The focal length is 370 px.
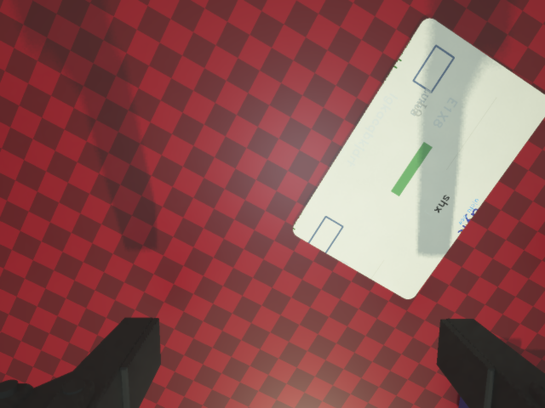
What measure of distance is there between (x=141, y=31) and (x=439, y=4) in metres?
0.098

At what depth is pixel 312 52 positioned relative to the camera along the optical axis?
0.125 m

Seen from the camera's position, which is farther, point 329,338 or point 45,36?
point 329,338

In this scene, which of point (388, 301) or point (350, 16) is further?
point (388, 301)

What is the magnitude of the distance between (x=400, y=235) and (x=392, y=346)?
0.149 feet

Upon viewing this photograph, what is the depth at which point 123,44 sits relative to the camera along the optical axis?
0.124 metres

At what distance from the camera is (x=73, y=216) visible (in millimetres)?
136

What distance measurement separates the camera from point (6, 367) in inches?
5.82

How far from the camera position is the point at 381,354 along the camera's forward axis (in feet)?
0.483

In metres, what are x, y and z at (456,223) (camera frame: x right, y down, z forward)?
(0.067, 0.007, 0.136)

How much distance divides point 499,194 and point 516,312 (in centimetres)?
4.8

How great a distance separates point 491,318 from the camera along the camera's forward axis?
0.144 metres

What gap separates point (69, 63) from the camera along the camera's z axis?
125 millimetres

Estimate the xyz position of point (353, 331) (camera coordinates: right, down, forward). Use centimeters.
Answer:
(3.2, 5.0, 14.5)

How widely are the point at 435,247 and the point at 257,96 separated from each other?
85 millimetres

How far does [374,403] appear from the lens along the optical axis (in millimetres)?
152

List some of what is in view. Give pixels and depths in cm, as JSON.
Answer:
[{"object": "card", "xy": [421, 160], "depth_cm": 13.1}]
